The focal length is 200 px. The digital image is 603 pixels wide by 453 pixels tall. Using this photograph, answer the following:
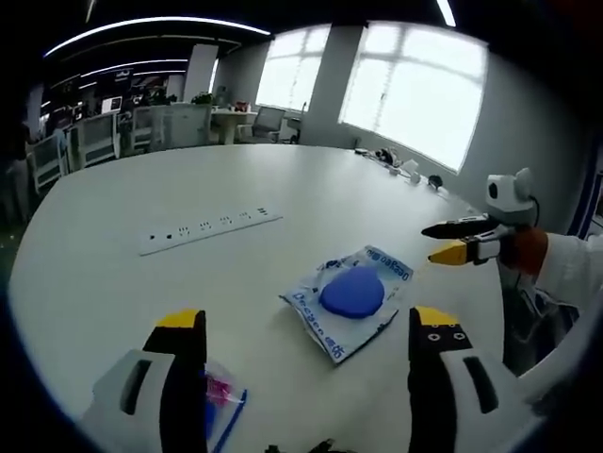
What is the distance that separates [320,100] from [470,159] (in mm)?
2248

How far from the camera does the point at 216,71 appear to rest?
13.337 ft

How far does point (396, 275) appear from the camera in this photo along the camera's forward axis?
0.303 meters

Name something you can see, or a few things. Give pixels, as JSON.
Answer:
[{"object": "white desk", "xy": [113, 255]}, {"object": "clear packet", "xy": [351, 299]}]

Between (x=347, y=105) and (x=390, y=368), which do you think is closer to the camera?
(x=390, y=368)

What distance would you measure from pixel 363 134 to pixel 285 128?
1.273 metres

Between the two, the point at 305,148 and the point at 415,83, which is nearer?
the point at 305,148

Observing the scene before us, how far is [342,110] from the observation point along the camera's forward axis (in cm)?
242.5

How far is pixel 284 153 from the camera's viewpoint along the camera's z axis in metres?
0.866

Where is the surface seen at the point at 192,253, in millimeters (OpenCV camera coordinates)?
(-176, 44, 266)

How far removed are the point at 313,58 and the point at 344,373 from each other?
3801 mm

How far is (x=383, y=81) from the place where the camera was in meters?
1.907

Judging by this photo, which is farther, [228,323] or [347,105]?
[347,105]

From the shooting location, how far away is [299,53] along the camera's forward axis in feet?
8.687

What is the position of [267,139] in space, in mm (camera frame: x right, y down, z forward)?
(-581, -1219, 2624)

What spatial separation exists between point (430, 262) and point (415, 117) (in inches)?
85.10

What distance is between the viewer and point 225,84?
14.431 ft

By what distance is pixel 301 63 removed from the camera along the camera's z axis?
2.707 meters
